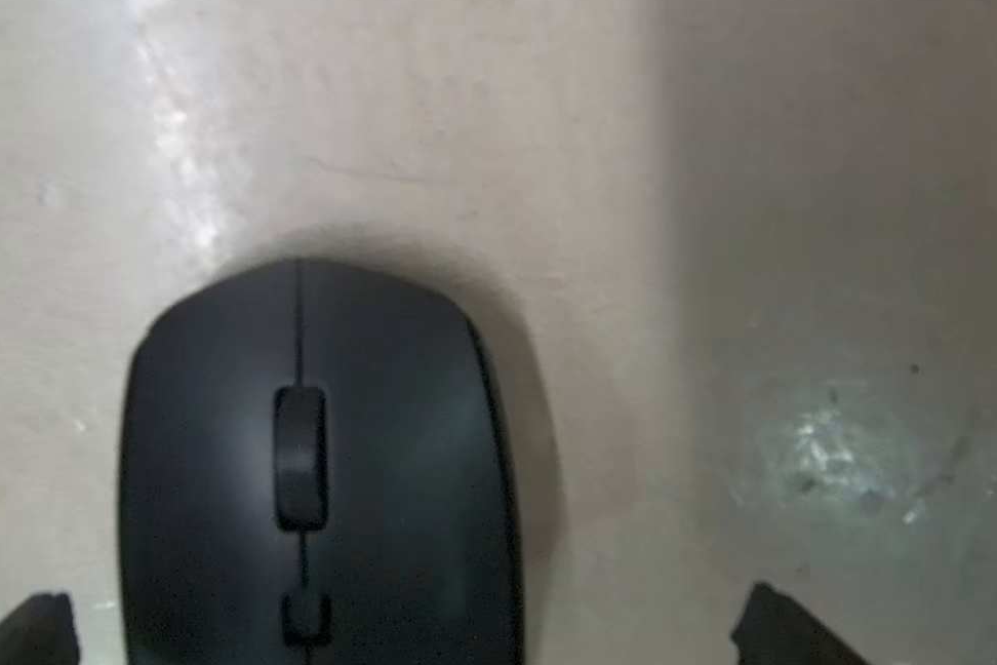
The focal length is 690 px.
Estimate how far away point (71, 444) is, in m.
0.120
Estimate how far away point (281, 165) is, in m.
0.108
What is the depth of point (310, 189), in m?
0.108
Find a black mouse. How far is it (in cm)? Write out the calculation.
Location: (317, 554)
Edges: (119, 568), (522, 568)
Size in the image = 522 - 119 = 403 px
Actual size ≈ 5.8 cm
Depth = focal length · actual size / size in the image = 690 · 5.8 / 403 = 9.9 cm
